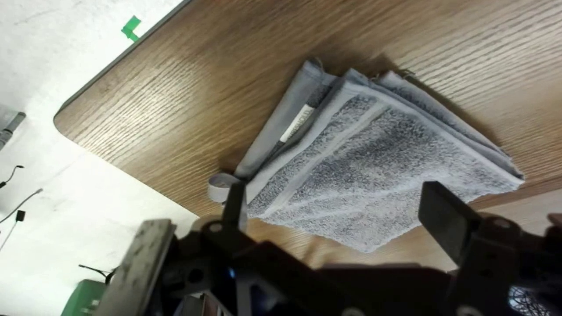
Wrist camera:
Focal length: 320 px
Where along the depth axis is the spot at pixel (x=41, y=260), counting from the camera (cm)? Answer in JSON.

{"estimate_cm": 223.5}

Is the spot at pixel (x=286, y=69) farther from the camera than the spot at pixel (x=217, y=230), or is it the other way around? Answer in JSON.

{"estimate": "spot at pixel (x=286, y=69)"}

Given the spot at pixel (x=487, y=21) and the spot at pixel (x=115, y=69), return the one closer to the camera. Answer in JSON.

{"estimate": "spot at pixel (x=487, y=21)"}

Estimate the distance between the camera and the spot at pixel (x=413, y=93). In cm, please. Answer in JSON.

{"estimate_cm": 20.7}

If I'm looking through this camera, how far away is the spot at pixel (x=321, y=74) (cm)? Answer in JSON.

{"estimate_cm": 20.2}

Can you estimate how far the spot at pixel (x=115, y=69) is from the spot at pixel (x=41, y=260) (cm)? Answer in JSON.

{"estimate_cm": 266.1}

